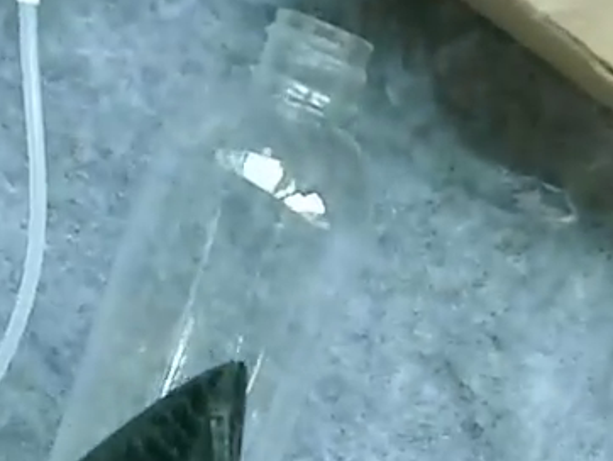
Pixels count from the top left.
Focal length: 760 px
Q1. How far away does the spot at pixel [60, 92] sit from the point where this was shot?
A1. 15.6 centimetres

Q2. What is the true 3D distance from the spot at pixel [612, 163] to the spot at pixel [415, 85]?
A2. 4.2 centimetres

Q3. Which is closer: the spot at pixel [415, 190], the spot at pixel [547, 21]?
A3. The spot at pixel [547, 21]

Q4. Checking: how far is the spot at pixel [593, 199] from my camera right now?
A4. 15.2 centimetres

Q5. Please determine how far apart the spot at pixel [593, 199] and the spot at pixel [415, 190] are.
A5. 3.5 centimetres

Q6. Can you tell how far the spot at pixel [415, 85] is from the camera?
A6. 15.0 centimetres

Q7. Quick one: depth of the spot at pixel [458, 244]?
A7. 15.6 centimetres

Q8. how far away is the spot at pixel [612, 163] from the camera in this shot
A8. 15.0 centimetres

